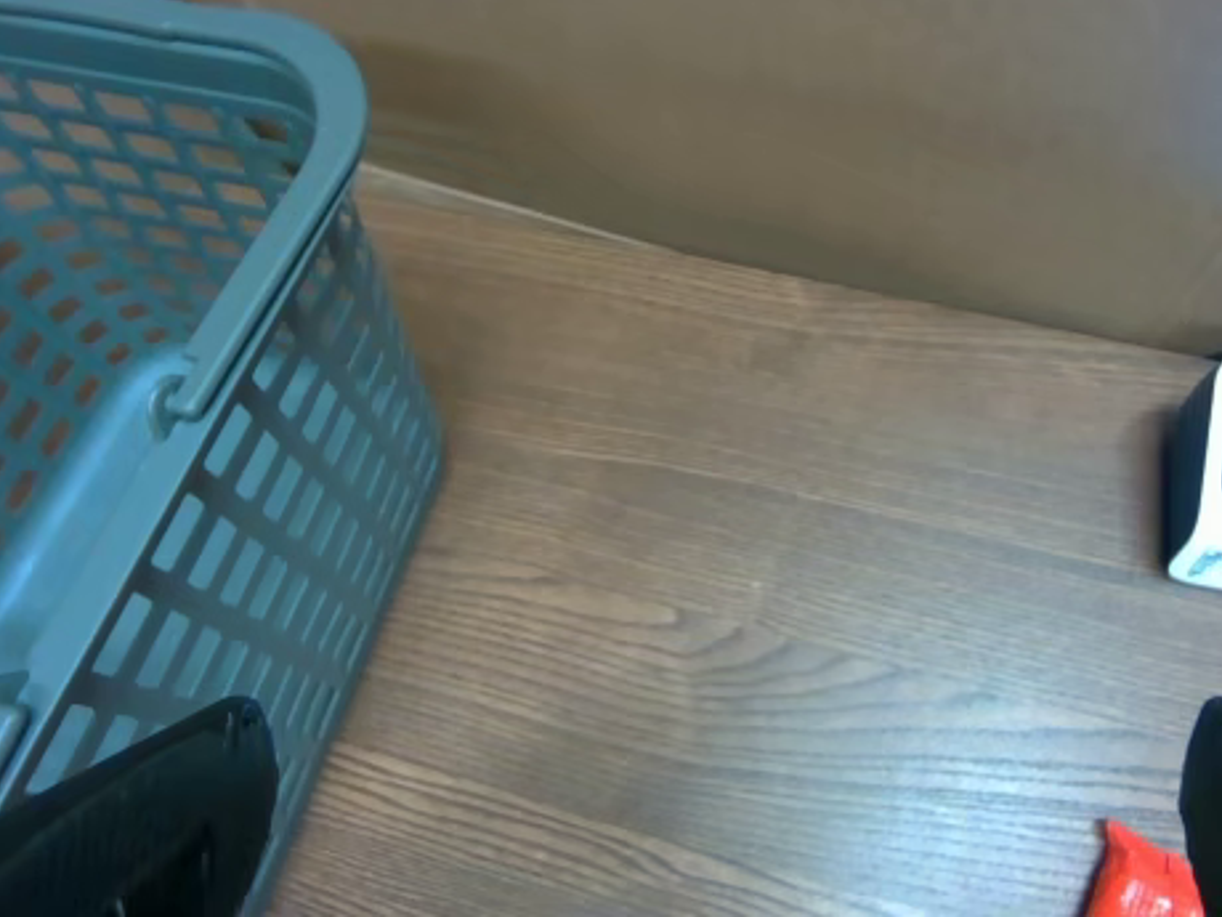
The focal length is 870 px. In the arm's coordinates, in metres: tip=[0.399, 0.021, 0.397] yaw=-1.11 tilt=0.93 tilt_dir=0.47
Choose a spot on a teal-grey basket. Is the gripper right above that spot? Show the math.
Teal-grey basket: pixel (155, 429)
Where the gripper would land: (716, 857)
Offset right in the image ~ -0.182 m
Offset up in the image ~ 0.115 m
Image right, in the arm's axes = (cos(yaw), sin(yaw)) = (cos(-1.11), sin(-1.11)) = (0.445, -0.896)
Image up, in the arm's axes = (-sin(yaw), cos(yaw)) = (0.896, 0.445)
Move = offset right * image right + offset up * image up = -0.182 * (0.445, -0.896) + 0.115 * (0.896, 0.445) = (0.022, 0.214) m
Target = tip + move = (0.399, 0.021) + (0.022, 0.214) = (0.421, 0.235) m
Length of the move = sqrt(0.022**2 + 0.214**2) = 0.215 m
Lined up (within 0.02 m)? 0.215 >= 0.02, so no
